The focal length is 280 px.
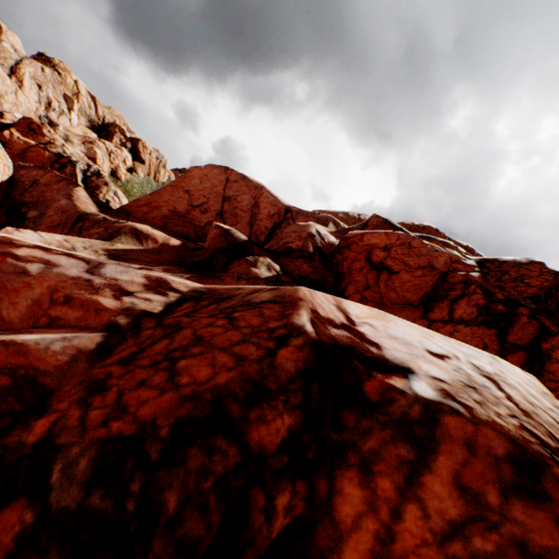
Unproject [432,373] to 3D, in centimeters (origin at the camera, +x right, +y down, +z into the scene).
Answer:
(243, 149, 443)

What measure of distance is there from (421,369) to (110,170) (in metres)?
52.8

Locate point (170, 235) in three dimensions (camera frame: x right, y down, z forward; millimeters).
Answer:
(-7660, -3107, 19688)

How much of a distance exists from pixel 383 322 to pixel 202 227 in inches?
938

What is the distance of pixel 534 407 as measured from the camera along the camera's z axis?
4.71 m

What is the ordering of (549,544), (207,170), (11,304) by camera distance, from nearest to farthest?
(549,544) < (11,304) < (207,170)

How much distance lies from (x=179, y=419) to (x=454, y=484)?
329cm

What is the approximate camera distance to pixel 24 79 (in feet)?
100

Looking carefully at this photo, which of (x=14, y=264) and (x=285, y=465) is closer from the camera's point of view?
(x=285, y=465)

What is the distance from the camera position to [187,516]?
2.91 metres

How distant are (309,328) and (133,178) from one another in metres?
55.3

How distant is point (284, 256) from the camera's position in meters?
17.6

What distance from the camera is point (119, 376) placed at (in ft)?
13.5

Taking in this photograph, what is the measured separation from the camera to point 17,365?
4008 millimetres

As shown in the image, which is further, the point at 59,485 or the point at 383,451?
the point at 383,451

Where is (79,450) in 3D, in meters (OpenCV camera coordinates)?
(-2.25, 1.92, 3.15)

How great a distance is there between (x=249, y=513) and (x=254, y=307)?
9.55ft

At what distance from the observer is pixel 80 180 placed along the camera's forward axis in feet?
86.6

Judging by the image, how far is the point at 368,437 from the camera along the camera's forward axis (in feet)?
11.7

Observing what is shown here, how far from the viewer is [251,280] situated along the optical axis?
505 inches

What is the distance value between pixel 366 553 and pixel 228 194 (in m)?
28.7

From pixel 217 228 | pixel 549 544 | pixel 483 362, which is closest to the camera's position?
pixel 549 544

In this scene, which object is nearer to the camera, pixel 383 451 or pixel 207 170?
pixel 383 451
